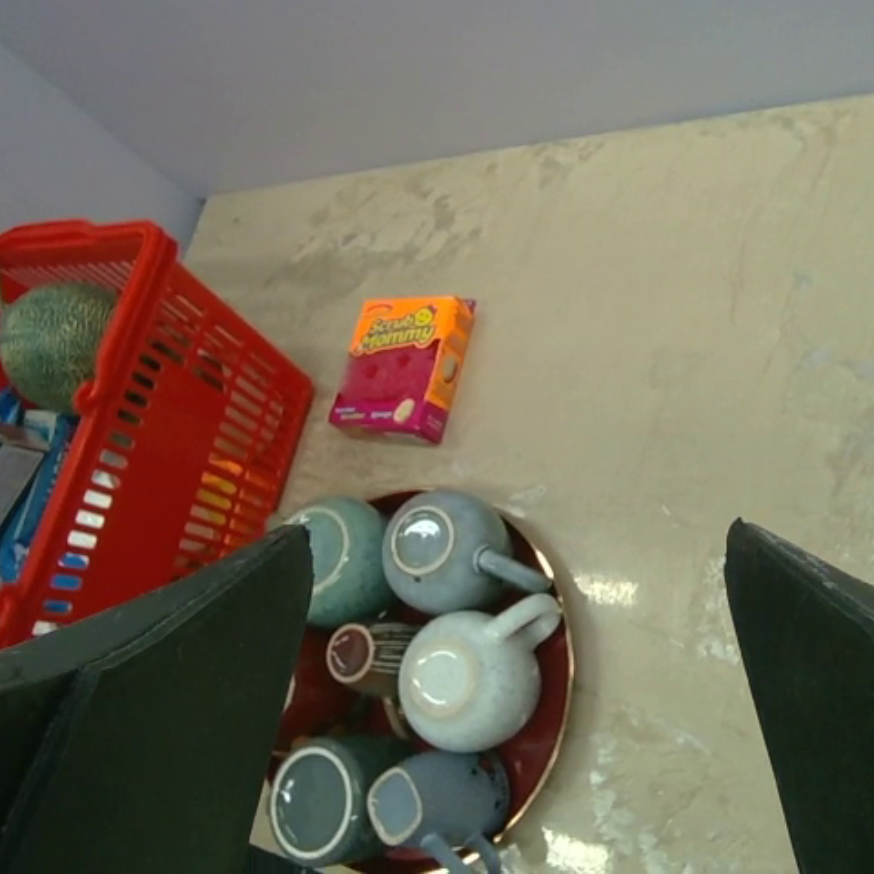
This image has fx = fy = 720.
measured fingertip distance to the mug at (448, 559):
37.3 centimeters
